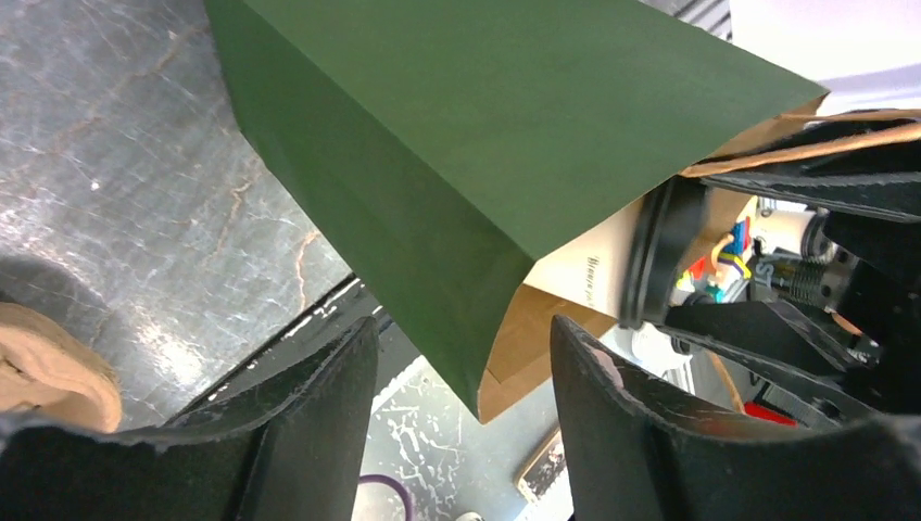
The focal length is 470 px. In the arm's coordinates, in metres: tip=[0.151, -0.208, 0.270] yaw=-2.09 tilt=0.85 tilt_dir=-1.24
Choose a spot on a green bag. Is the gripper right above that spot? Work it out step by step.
Green bag: at (462, 125)
Where the gripper would land: (252, 210)
Error right in the image ~ 0.016 m
Error up in the image ~ 0.060 m
Image right, in the arm's axes = (cos(yaw), sin(yaw)) = (cos(-2.09), sin(-2.09)) = (-0.496, -0.868)
Image up, in the arm's axes = (-sin(yaw), cos(yaw)) = (0.868, -0.496)
Move = error right * image right + error up * image up = 0.016 * (-0.496, -0.868) + 0.060 * (0.868, -0.496) = (0.044, -0.044) m
Goal = tip + move = (0.151, -0.208) + (0.044, -0.044) = (0.195, -0.252) m
Length of the move = sqrt(0.044**2 + (-0.044)**2) = 0.062 m
Lined up (within 0.02 m)? 0.062 >= 0.02, so no
